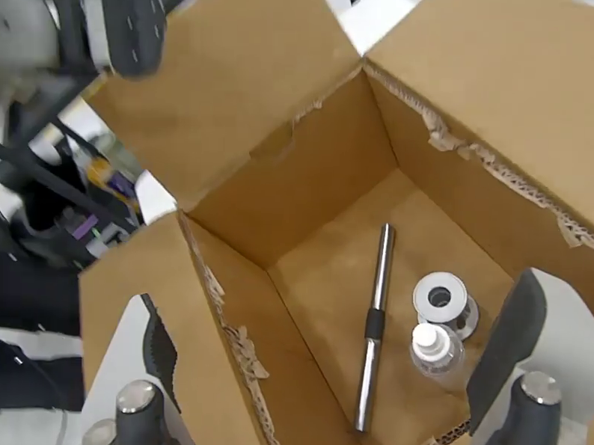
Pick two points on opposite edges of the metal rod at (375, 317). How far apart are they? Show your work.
Physical size ≈ 21.9 cm
Opposite edges: (361, 432), (387, 224)
Apparent size = √((387 − 361)² + (432 − 224)²) = 210 px
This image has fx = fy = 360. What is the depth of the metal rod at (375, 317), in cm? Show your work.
Depth = focal length × physical size / apparent size = 360 × 21.9 / 210 = 37.5 cm
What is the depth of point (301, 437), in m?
0.266
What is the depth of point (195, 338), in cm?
27.1
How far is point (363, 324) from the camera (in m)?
0.397
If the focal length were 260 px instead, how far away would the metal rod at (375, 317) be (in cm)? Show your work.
Depth = focal length × physical size / apparent size = 260 × 21.9 / 210 = 27.1 cm
